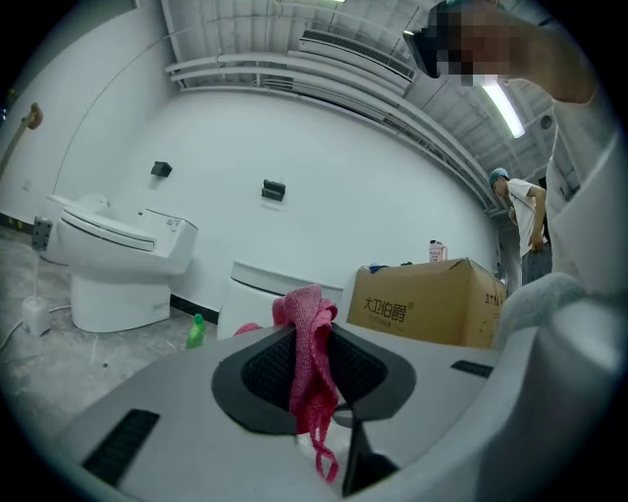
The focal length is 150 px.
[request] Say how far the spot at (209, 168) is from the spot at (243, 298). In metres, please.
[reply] Close to 1.312 m.
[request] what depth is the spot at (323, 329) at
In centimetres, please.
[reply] Looks like 8.9 cm.
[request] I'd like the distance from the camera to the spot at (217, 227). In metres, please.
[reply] Somewhere near 0.972 m.
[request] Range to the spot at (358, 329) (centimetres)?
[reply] Roughly 8.8 cm from the viewpoint.
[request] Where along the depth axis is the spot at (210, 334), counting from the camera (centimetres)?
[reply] Estimated at 71.3 cm.
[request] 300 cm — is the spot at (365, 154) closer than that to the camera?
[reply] Yes
